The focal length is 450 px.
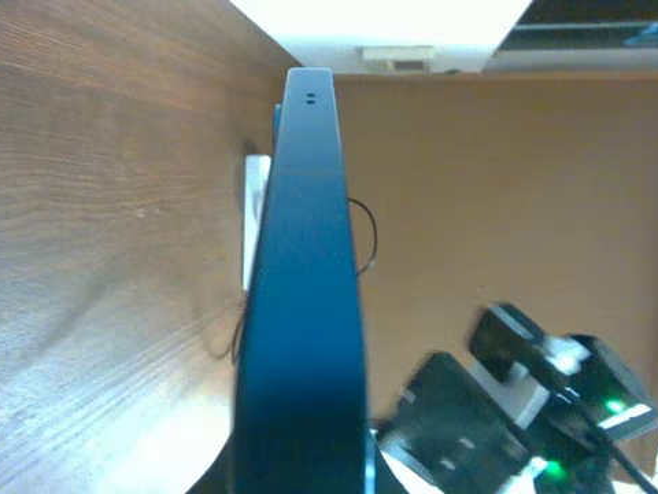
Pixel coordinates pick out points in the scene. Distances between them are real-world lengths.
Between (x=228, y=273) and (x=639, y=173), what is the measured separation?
839 mm

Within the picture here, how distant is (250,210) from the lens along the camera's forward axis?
67.2 cm

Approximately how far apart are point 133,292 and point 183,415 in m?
0.191

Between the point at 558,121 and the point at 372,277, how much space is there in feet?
1.688

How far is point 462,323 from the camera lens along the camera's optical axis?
1.026 metres

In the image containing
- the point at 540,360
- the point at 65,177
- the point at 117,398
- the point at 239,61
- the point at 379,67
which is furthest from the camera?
the point at 379,67

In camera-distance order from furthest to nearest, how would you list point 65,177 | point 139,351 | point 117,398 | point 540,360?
point 139,351 > point 117,398 > point 65,177 > point 540,360

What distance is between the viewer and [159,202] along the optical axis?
0.440 m

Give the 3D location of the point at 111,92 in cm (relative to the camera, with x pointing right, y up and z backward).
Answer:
(-17.9, 12.7, -35.9)

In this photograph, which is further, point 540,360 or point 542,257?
point 542,257

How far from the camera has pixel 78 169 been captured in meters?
0.329

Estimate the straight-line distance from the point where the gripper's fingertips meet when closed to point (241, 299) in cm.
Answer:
60.2

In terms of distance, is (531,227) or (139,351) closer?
(139,351)

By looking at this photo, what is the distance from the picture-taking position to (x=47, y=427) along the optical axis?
31.5cm

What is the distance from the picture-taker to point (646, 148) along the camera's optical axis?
2.954 feet

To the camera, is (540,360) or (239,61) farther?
(239,61)

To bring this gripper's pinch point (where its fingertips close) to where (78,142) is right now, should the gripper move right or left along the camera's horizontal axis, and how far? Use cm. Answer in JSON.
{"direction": "left", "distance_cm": 18.4}

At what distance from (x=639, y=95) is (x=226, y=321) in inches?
35.46

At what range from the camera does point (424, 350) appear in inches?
41.44

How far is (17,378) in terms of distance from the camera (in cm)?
28.6

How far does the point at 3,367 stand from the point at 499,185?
924 mm

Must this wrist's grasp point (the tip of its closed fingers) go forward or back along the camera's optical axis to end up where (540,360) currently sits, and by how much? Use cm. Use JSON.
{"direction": "forward", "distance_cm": 18.9}

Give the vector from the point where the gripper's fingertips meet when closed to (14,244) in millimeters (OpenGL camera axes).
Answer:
(-199, 35, -183)

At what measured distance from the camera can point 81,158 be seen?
331mm

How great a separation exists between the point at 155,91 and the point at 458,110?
72.2cm

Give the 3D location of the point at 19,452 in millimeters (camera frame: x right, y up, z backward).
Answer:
(-211, -140, -293)

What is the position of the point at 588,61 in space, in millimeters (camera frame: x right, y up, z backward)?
(484, 347, -840)
